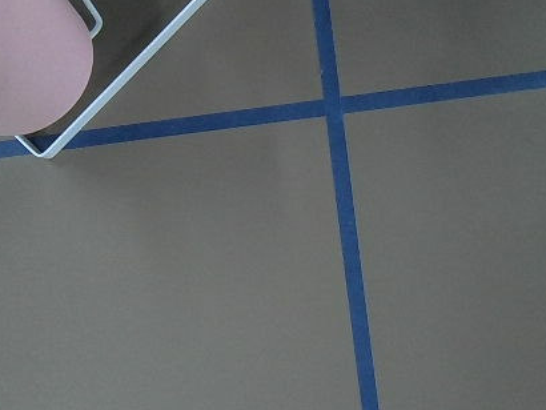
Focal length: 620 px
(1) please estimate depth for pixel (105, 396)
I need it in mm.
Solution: 358 mm
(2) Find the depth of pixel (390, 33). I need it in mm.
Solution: 364 mm
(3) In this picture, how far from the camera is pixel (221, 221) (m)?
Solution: 0.361 m
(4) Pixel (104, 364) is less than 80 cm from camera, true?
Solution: yes
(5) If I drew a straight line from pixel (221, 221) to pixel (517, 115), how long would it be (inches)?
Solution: 7.1 in
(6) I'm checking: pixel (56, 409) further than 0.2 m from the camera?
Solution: yes
